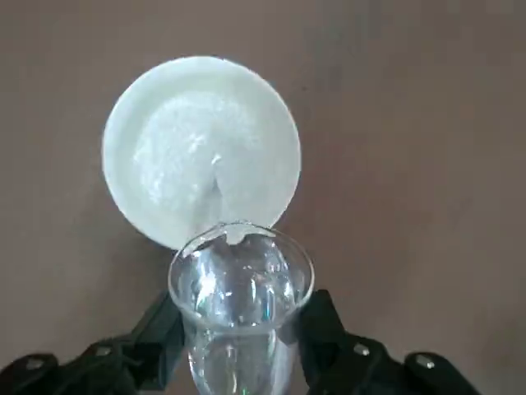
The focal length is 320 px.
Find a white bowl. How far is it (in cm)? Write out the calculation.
Pixel: (201, 140)
Endpoints: (103, 171), (294, 125)
Span in the image = √((294 - 103)² + (171 - 125)²) = 196 px
Real span ≈ 11.7 cm
Distance = focal length · real span / span in the image = 320 · 11.7 / 196 = 19.1 cm
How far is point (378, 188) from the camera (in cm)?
27.5
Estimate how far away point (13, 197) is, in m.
0.209
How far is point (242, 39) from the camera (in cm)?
23.2
